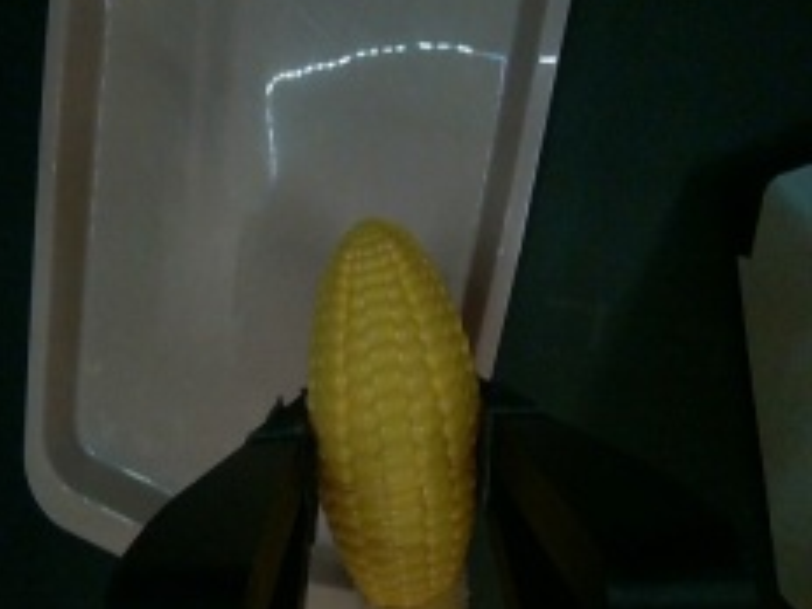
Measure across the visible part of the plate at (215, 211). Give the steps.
Physical span ≈ 15.5 cm
Edge pixels: (35, 207), (521, 232)
Span in pixels = √((521 − 35)² + (232 − 207)²) = 487 px
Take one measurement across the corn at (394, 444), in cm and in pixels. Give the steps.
Physical span ≈ 3.3 cm
Edge pixels: (316, 444), (474, 444)
Span in pixels = 474 − 316 = 158 px
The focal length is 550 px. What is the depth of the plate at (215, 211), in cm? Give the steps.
Depth = focal length × physical span ÷ span in pixels = 550 × 15.5 ÷ 487 = 17.5 cm
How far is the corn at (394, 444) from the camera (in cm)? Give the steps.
Depth = focal length × physical span ÷ span in pixels = 550 × 3.3 ÷ 158 = 11.5 cm
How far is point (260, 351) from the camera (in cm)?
18.8
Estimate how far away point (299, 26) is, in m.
0.172
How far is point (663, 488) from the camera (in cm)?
8.5
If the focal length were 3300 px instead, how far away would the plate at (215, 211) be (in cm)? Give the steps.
Depth = focal length × physical span ÷ span in pixels = 3300 × 15.5 ÷ 487 = 105.0 cm
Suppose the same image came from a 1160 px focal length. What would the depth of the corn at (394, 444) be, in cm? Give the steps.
Depth = focal length × physical span ÷ span in pixels = 1160 × 3.3 ÷ 158 = 24.2 cm
